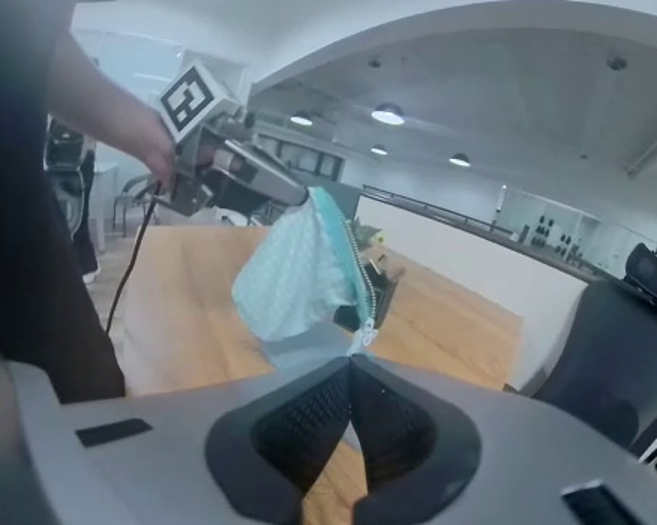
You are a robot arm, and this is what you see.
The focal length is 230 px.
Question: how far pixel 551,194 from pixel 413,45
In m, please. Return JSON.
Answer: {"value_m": 4.01}

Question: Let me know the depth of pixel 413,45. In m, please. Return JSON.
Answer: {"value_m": 2.17}

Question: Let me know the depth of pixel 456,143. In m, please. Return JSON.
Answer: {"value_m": 4.03}

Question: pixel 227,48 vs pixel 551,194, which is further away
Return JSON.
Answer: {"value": "pixel 551,194"}

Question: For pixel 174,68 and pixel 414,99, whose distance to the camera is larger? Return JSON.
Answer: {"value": "pixel 414,99"}

